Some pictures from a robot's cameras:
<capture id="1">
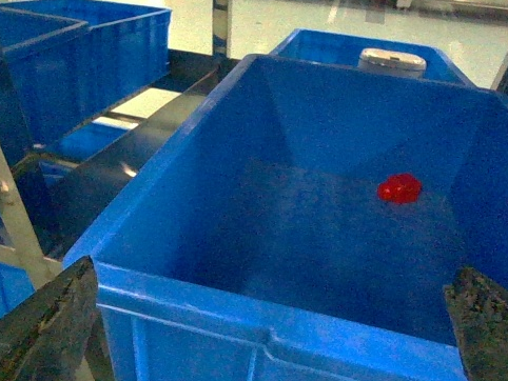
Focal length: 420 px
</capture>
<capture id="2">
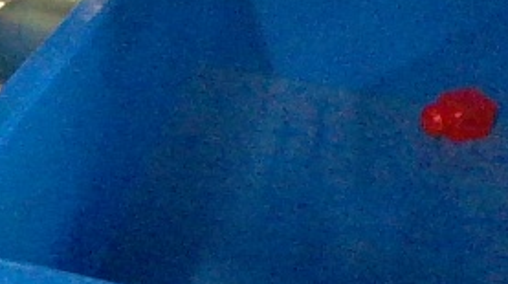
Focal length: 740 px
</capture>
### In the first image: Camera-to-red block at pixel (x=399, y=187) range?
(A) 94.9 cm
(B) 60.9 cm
B

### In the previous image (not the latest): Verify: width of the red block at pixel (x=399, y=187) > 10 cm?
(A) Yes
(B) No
B

